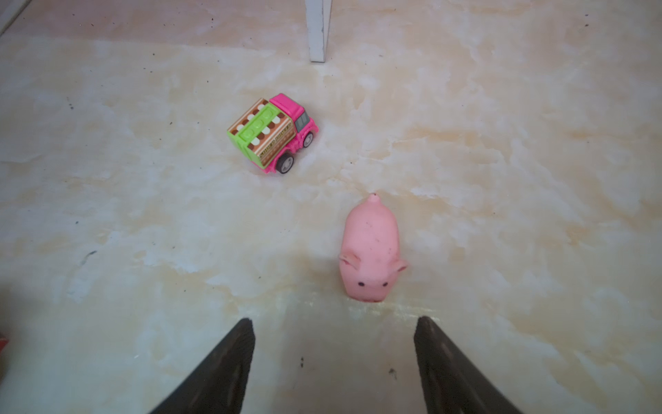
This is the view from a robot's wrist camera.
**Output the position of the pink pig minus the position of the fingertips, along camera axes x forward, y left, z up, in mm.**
(18, -19, 21)

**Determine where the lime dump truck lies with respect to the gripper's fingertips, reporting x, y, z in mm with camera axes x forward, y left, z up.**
(33, 32, 85)

